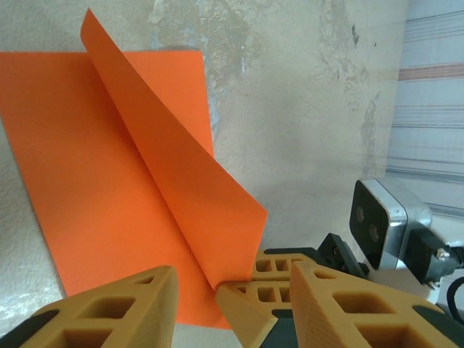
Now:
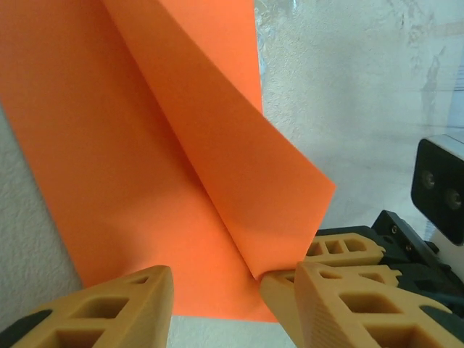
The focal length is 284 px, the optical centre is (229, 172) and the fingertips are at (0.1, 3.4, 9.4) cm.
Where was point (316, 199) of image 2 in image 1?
[254, 222]
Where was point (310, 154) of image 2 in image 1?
[258, 185]
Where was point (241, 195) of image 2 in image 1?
[196, 219]
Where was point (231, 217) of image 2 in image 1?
[192, 236]
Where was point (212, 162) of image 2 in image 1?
[174, 194]
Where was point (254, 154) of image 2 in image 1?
[206, 189]
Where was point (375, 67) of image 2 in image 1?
[315, 112]
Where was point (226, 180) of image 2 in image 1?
[185, 207]
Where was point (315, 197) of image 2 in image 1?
[252, 221]
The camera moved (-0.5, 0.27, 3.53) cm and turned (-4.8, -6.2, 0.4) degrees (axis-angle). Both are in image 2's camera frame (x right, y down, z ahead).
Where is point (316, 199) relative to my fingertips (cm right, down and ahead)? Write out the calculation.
In image 1: (254, 222)
Lens distortion: small
Without the rotation = (254, 222) rotated by (4.8, 6.2, -0.4) degrees = (285, 198)
Disparity in x = 285 − 316 = -31 px
Pixels from centre = 285 − 229 = 56 px
Depth = (focal length × move right − pixels from centre × move ahead) ÷ disparity = (284 × (-0.5) − 56 × 3.53) ÷ (-31) = (-142 − 197.68) ÷ (-31) = -339.68 ÷ (-31) = 11.0 cm
Right of the camera = (x − centre x) × depth ÷ focal length = (316 − 229) × 11.0 ÷ 284 = 3.4 cm
Down from the camera = (y − centre y) × depth ÷ focal length = (199 − 172) × 11.0 ÷ 284 = 1.0 cm
From the fingertips = (right, down, depth) − fingertips = (3.4, 1.0, 11.0) − (0.1, 3.4, 9.4) = (3.3, -2.4, 1.6) cm
Between the fingers? no
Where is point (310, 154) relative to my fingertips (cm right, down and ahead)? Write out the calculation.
In image 1: (258, 185)
Lens distortion: small
Without the rotation = (258, 185) rotated by (4.8, 6.2, -0.4) degrees = (290, 161)
Disparity in x = 290 − 310 = -20 px
Pixels from centre = 290 − 229 = 61 px
Depth = (focal length × move right − pixels from centre × move ahead) ÷ disparity = (284 × (-0.5) − 61 × 3.53) ÷ (-20) = (-142 − 215.33) ÷ (-20) = -357.33 ÷ (-20) = 17.9 cm
Right of the camera = (x − centre x) × depth ÷ focal length = (310 − 229) × 17.9 ÷ 284 = 5.1 cm
Down from the camera = (y − centre y) × depth ÷ focal length = (154 − 172) × 17.9 ÷ 284 = -1.1 cm
From the fingertips = (right, down, depth) − fingertips = (5.1, -1.1, 17.9) − (0.1, 3.4, 9.4) = (5.0, -4.5, 8.5) cm
Between the fingers? no
